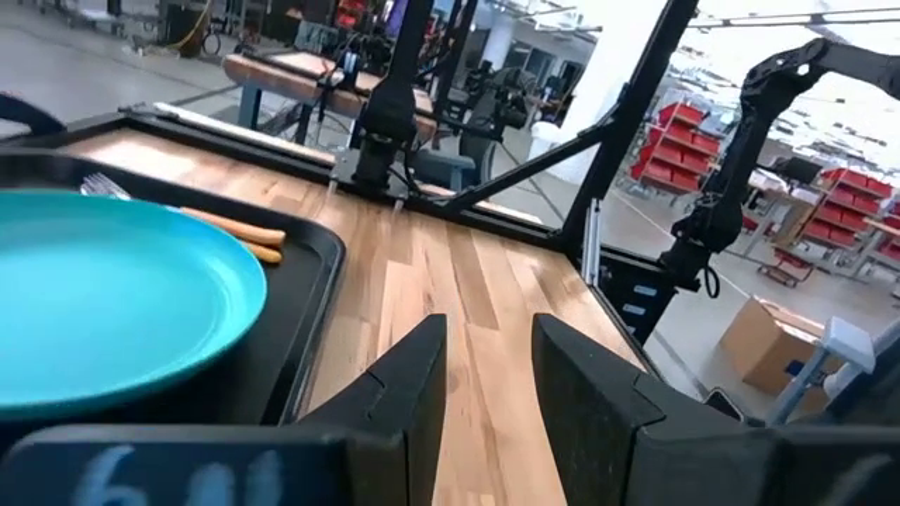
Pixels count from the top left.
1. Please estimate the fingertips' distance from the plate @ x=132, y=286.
about 36.8 centimeters
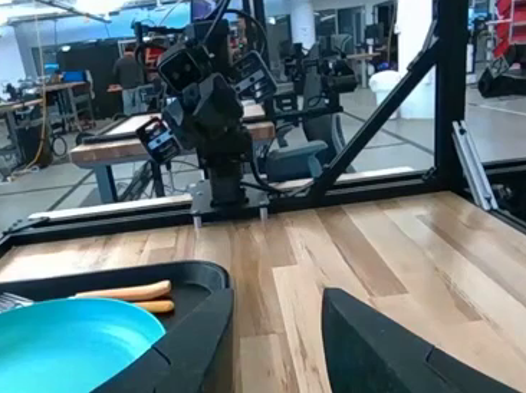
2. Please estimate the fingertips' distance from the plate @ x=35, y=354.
about 39.9 centimeters
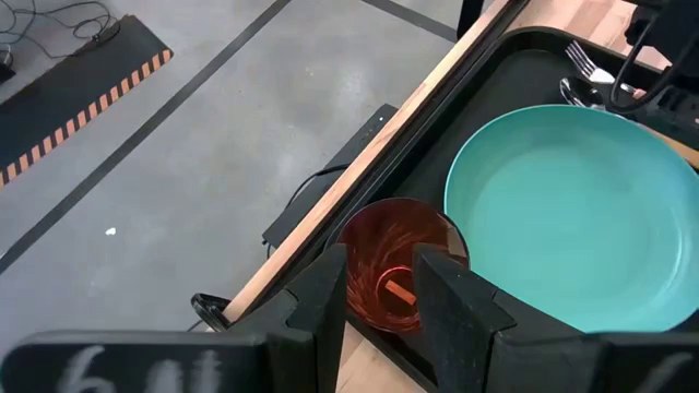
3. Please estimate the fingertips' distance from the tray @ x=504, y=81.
about 43.7 centimeters
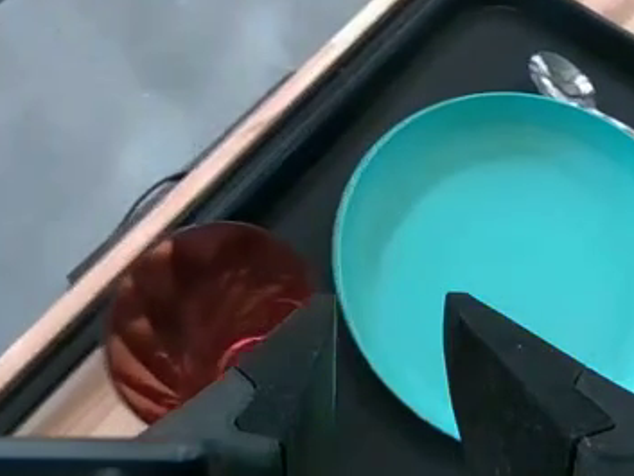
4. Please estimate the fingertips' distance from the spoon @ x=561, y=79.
about 40.6 centimeters
